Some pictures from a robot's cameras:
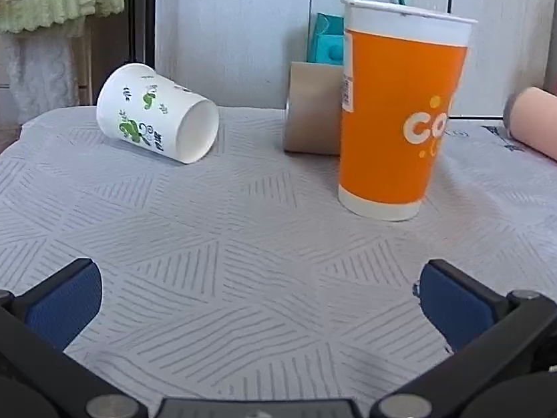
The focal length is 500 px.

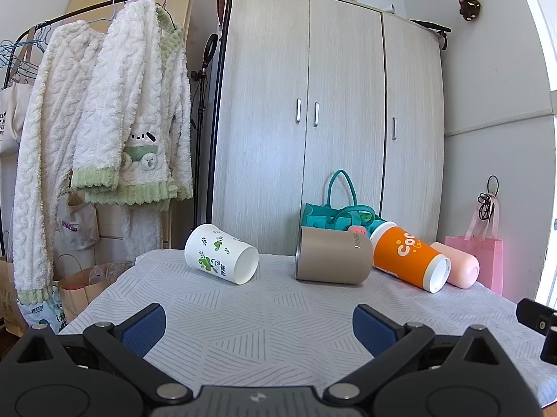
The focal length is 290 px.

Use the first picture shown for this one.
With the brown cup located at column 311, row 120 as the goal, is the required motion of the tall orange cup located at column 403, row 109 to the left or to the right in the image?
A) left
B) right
A)
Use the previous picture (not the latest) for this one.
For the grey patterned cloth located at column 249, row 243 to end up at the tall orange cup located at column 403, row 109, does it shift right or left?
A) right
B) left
A)
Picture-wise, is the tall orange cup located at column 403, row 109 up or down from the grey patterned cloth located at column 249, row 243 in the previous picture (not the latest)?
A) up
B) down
A)
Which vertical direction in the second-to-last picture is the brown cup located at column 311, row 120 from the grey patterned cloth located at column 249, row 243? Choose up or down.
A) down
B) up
B)
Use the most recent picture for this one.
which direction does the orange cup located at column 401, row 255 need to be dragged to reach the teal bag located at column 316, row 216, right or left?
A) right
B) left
B)
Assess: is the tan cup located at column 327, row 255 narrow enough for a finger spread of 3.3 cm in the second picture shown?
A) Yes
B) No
B)
